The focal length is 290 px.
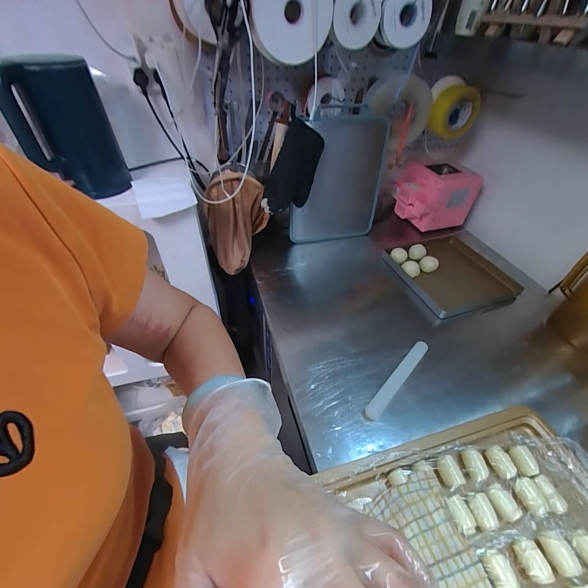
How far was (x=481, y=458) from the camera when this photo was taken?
475 mm

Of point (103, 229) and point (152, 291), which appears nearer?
point (103, 229)

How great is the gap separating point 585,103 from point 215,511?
1.252m

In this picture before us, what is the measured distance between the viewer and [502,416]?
531 mm

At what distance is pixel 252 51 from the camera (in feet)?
2.166

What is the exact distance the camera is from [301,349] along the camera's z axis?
1.260 metres

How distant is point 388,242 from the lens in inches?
40.39

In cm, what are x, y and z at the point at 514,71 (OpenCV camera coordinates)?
(57.5, -58.2, 75.5)

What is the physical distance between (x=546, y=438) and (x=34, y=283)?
2.390 ft

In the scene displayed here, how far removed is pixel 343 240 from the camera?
0.991 meters

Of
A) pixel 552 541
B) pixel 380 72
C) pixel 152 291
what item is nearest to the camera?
pixel 152 291

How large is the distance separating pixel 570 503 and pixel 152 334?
0.647m

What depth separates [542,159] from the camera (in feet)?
3.066

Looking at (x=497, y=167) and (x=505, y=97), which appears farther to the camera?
(x=497, y=167)

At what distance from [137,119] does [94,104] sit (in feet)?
0.494

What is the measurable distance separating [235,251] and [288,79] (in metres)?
0.479

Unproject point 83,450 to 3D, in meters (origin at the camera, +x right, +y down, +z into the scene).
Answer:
(-0.125, 0.093, 0.172)

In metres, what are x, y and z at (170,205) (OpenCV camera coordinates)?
(-0.287, -0.205, 0.671)

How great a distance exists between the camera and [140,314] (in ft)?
0.816

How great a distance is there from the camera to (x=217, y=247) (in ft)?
2.935

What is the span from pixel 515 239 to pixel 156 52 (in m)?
1.300

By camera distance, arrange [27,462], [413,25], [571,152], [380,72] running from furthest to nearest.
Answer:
[571,152] > [380,72] > [413,25] > [27,462]

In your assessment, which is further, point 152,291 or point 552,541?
point 552,541
